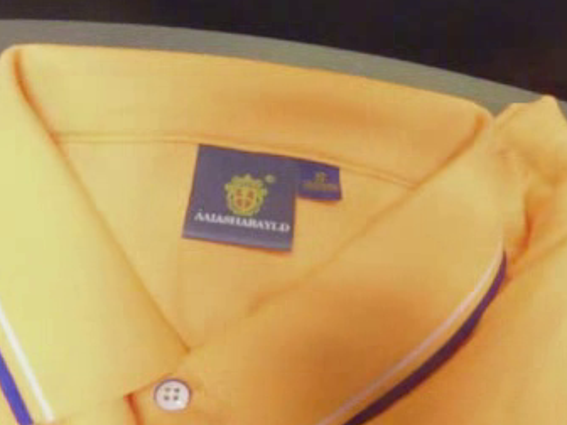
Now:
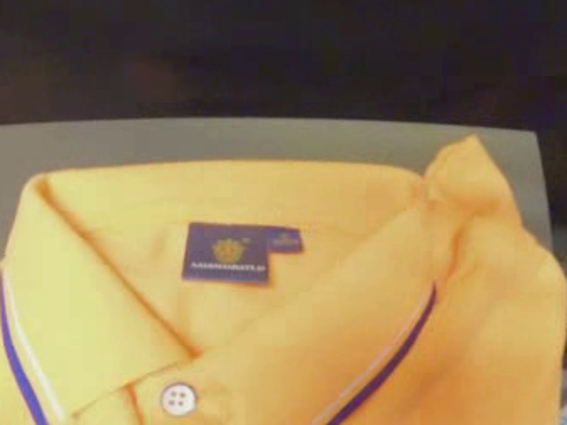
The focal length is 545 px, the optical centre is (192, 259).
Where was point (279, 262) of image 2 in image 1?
[308, 213]
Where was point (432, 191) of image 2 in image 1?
[500, 142]
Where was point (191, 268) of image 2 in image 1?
[196, 216]
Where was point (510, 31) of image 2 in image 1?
[528, 23]
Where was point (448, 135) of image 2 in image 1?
[511, 94]
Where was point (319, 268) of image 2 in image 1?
[359, 224]
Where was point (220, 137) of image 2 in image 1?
[233, 53]
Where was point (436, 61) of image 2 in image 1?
[443, 41]
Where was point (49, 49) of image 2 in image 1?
out of view
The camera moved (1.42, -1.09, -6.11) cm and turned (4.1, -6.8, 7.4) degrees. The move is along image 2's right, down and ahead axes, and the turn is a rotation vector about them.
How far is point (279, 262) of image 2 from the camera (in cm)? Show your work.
Same point in image 1: (308, 213)
Lens distortion: too large to triangulate
Depth: about 19.8 cm
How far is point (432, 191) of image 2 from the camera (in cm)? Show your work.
Same point in image 1: (500, 142)
Lens distortion: too large to triangulate
Depth: about 19.2 cm
